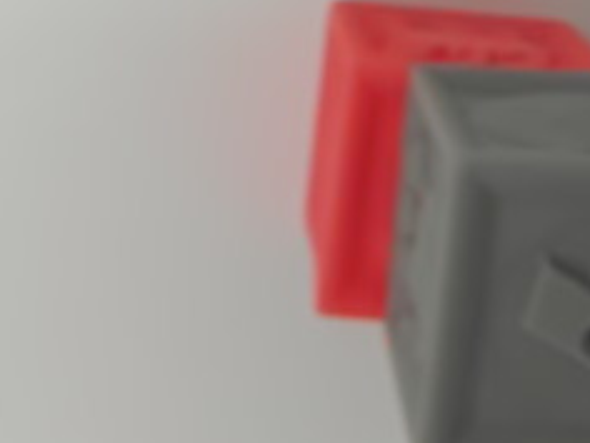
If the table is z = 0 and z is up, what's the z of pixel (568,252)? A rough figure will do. 4 inches
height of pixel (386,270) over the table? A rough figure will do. 2 inches
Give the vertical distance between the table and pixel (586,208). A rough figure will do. 4 inches
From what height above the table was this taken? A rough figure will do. 11 inches
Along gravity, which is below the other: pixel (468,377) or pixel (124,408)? pixel (124,408)
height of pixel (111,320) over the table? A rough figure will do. 0 inches
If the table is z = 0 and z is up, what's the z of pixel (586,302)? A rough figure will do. 4 inches
